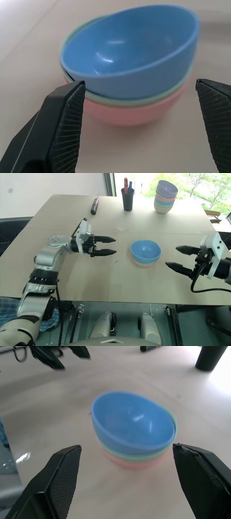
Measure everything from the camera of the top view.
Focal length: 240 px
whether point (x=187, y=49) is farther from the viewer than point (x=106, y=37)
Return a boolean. False
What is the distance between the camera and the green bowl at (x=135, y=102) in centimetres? 18.8
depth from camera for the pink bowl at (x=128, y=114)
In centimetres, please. 19.7
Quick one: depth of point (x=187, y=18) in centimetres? 22.0
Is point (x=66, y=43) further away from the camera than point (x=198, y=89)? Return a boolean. True
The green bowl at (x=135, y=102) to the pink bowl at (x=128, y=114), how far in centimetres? 1.4
